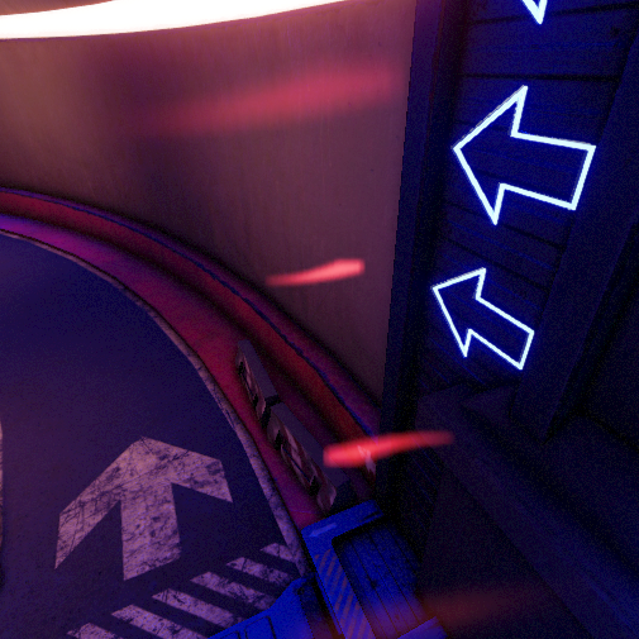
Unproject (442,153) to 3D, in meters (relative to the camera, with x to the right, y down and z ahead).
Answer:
(1.22, -1.61, 4.02)

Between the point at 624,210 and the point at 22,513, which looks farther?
the point at 22,513

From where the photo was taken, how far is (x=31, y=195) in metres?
22.3

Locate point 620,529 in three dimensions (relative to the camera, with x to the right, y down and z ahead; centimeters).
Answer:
(215, 150, 264)

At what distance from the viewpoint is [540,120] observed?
301 cm

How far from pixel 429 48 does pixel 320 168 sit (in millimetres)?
4211

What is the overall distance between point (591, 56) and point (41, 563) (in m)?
9.72

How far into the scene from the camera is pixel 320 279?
8.93 m

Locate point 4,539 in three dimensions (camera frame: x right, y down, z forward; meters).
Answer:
(-5.58, 3.95, 7.35)

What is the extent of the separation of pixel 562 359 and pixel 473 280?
130 cm

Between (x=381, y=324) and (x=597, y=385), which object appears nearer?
(x=597, y=385)

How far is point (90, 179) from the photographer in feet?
64.1

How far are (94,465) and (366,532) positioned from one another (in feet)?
19.4

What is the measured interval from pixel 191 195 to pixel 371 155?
9.52 meters

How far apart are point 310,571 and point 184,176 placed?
12.4 m

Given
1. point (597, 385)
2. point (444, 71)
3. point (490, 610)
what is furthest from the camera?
point (490, 610)

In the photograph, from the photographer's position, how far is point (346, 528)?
22.1ft

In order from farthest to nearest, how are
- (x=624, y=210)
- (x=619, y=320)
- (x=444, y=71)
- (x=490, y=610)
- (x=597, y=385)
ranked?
1. (x=490, y=610)
2. (x=444, y=71)
3. (x=597, y=385)
4. (x=619, y=320)
5. (x=624, y=210)

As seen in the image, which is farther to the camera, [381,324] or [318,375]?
[318,375]

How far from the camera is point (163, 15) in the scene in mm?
12149

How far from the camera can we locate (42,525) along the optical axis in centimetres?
755

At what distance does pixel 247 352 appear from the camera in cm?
1040

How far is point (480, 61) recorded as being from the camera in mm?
3440
